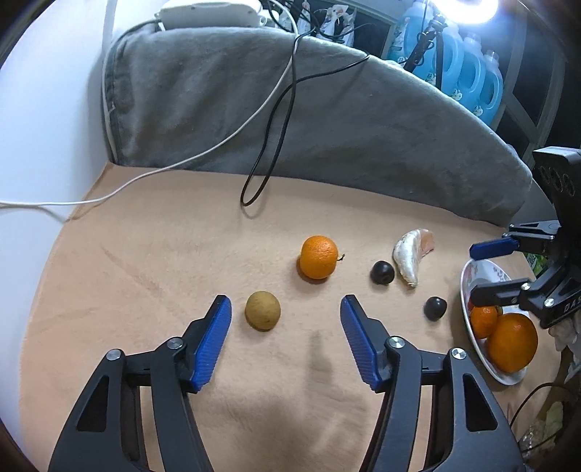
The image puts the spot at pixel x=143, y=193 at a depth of 22.1 centimetres.
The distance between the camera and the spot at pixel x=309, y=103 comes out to 22.0 centimetres.
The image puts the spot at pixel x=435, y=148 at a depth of 25.5 centimetres.
